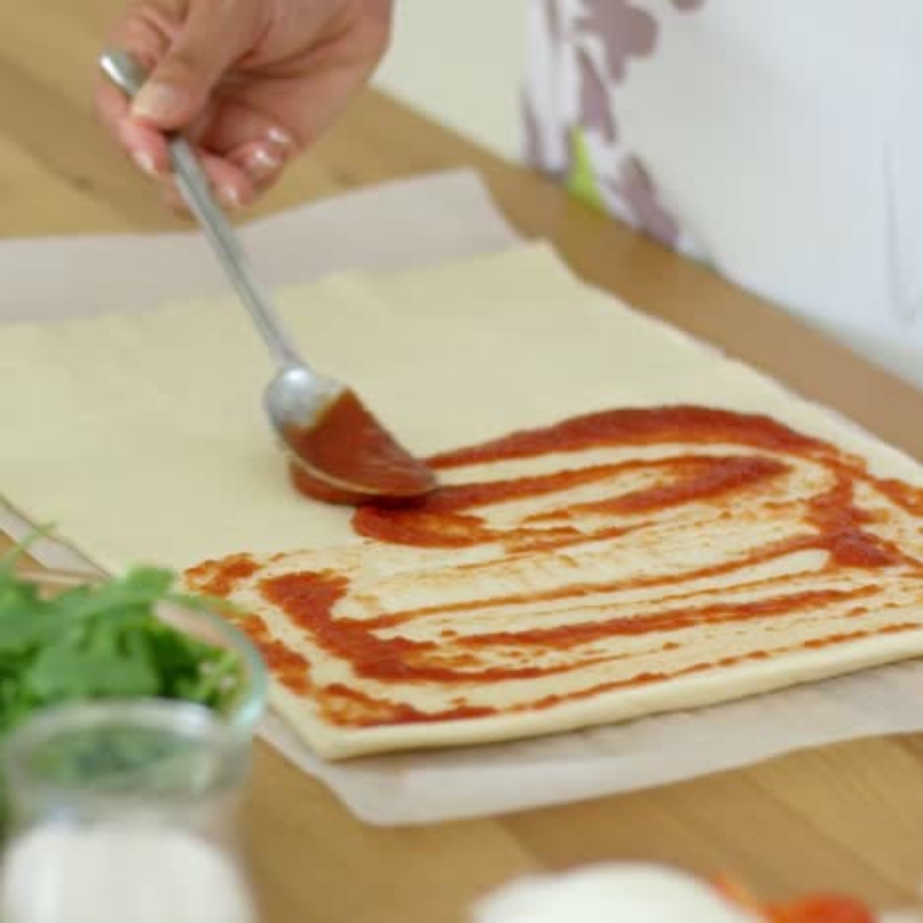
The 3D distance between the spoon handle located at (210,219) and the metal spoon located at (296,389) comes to 0.08 metres.
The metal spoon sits 1.20 metres from the camera.
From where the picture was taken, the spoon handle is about 1.22 metres away.
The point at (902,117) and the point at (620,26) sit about 0.17 metres from each other.
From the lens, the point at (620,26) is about 1.42 metres away.
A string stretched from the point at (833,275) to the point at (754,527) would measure 0.21 metres.
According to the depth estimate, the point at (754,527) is 1.17 metres from the camera.
